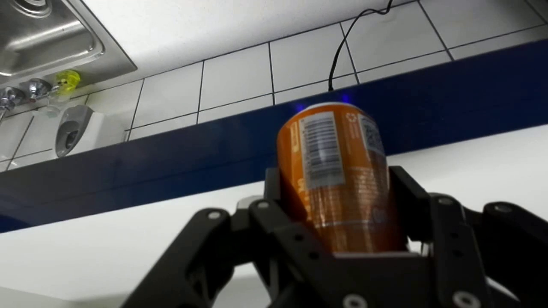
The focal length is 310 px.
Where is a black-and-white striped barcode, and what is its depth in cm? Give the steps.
Position in the image: (322, 163)
Edge pixels: (302, 153), (339, 147)
Apparent size = √((339 − 302)² + (153 − 147)²) = 37 px
Physical size ≈ 1.7 cm
Distance = focal length × physical size / apparent size = 310 × 1.7 / 37 = 14.2 cm
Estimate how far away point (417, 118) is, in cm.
22.7
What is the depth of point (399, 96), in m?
0.241
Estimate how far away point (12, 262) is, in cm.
33.9
